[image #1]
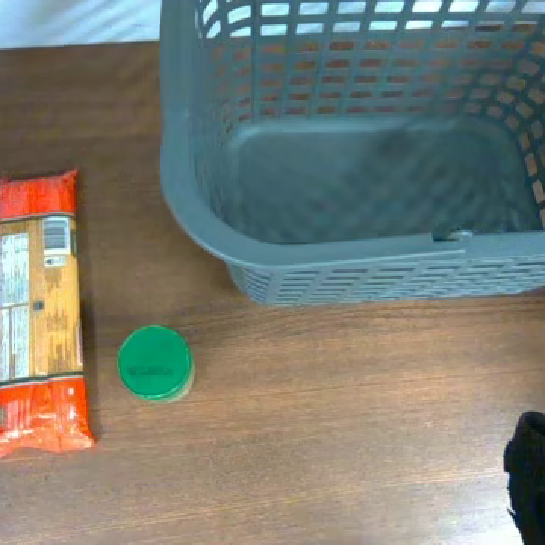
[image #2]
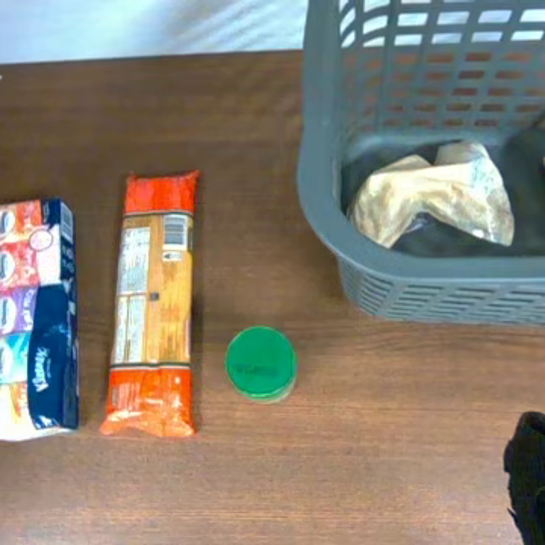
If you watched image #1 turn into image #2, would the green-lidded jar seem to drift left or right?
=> Right
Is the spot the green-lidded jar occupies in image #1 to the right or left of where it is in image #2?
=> Left
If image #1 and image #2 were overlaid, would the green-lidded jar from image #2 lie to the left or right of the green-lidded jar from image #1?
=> Right
